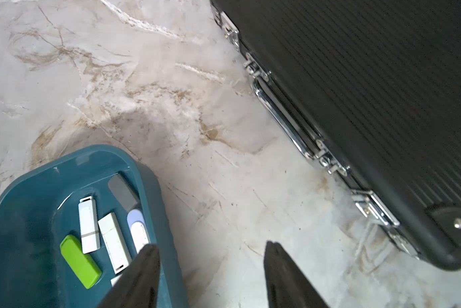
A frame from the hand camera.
the white usb flash drive seen at 89,231 less than 4 inches from the end effector fingertips
True or false? False
